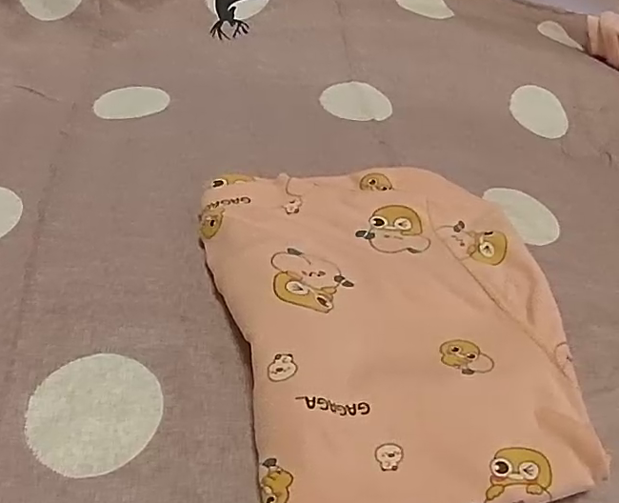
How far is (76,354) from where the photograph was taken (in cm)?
28.2

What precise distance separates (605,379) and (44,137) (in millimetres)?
447

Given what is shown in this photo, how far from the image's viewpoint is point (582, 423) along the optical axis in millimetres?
263

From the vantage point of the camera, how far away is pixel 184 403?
266mm

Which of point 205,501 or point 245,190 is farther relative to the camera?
point 245,190

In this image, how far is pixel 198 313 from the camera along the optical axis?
313 mm

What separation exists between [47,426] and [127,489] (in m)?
0.054

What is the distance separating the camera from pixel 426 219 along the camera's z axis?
36.7 centimetres

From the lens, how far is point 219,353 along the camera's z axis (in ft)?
0.961

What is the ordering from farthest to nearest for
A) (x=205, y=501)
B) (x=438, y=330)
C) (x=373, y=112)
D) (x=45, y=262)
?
1. (x=373, y=112)
2. (x=45, y=262)
3. (x=438, y=330)
4. (x=205, y=501)

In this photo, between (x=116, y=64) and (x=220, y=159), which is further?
(x=116, y=64)

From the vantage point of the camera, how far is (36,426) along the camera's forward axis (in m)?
0.246

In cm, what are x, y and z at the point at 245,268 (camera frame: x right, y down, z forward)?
(-3.4, 0.9, 31.2)

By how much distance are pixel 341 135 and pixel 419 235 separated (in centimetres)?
16.8

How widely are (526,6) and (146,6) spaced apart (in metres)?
0.483

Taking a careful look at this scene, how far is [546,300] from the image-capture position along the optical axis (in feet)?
1.005

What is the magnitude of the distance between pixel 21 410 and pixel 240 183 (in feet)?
0.643

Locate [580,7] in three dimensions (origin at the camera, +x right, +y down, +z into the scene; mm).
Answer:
(450, -419, 833)

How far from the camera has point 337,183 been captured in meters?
0.390

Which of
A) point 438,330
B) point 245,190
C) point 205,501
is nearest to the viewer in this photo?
point 205,501

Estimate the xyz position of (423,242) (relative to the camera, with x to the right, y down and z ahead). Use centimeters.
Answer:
(6.8, -0.7, 34.9)

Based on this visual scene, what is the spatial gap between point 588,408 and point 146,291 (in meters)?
0.263

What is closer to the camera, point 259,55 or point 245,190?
point 245,190
